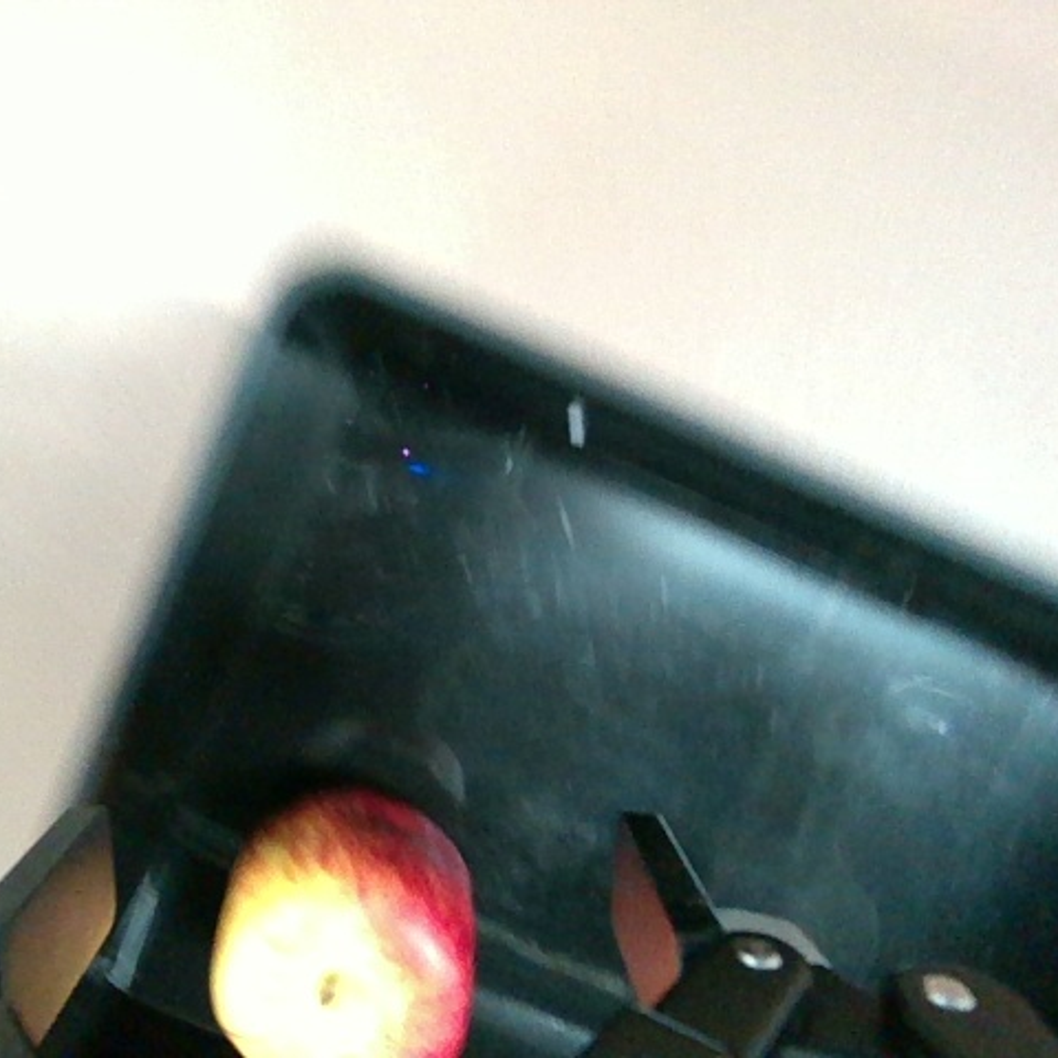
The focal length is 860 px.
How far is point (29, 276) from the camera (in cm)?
25.6
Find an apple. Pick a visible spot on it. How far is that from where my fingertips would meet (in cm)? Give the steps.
Where the fingertips would meet: pixel (363, 861), depth ~ 16.4 cm
Apple: pixel (344, 937), depth ~ 20.3 cm
Forward = object depth - fingertip depth = 20.3 - 16.4 = 3.9 cm
Right of the fingertips ~ -0.7 cm
Down from the fingertips ~ 3.3 cm
Total distance = sqrt(forward**2 + right**2 + down**2) = sqrt(3.9**2 + (-0.7)**2 + 3.3**2) = 5.2 cm
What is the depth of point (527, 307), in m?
0.25
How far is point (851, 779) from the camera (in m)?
0.26
